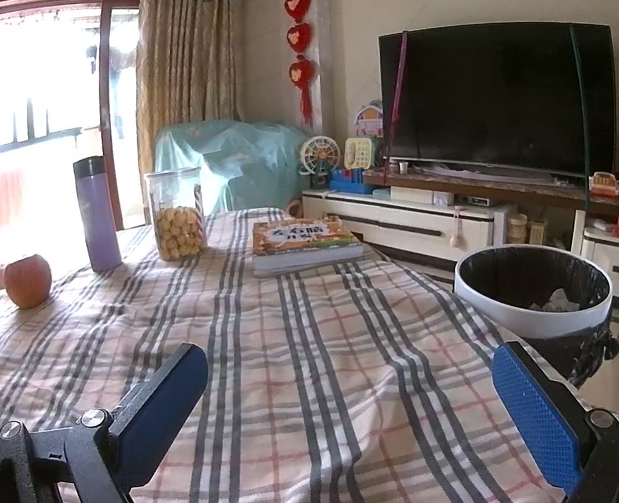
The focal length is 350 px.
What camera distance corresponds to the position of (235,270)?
1.674 ft

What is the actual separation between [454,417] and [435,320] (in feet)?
0.42

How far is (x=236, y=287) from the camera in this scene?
445mm

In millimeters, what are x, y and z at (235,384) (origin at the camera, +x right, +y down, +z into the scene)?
(-63, 109, 270)

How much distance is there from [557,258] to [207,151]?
2.08 m

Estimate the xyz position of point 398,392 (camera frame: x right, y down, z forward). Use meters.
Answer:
(0.063, 0.104, 0.236)

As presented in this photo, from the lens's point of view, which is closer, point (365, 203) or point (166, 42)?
point (365, 203)

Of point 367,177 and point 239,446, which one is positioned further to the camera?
point 367,177

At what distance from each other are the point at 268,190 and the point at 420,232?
896 millimetres

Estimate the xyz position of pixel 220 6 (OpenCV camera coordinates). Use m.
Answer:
(-0.822, -2.071, 2.385)

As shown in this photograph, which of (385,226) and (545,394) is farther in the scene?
(385,226)

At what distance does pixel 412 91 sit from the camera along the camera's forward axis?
1.59 metres

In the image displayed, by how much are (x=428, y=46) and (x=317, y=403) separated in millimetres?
1732

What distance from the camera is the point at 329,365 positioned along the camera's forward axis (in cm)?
28.4

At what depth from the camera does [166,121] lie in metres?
2.38

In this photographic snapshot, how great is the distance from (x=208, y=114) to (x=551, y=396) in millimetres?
2966

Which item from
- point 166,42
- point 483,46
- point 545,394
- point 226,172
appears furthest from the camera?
point 166,42

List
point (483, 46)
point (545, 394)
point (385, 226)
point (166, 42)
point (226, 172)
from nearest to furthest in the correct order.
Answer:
1. point (545, 394)
2. point (483, 46)
3. point (385, 226)
4. point (226, 172)
5. point (166, 42)

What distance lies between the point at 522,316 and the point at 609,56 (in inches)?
56.91

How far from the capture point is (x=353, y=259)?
1.607 ft

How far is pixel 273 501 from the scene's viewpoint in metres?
0.16

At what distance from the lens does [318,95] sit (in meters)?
2.13

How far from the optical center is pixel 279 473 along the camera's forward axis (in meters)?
0.18
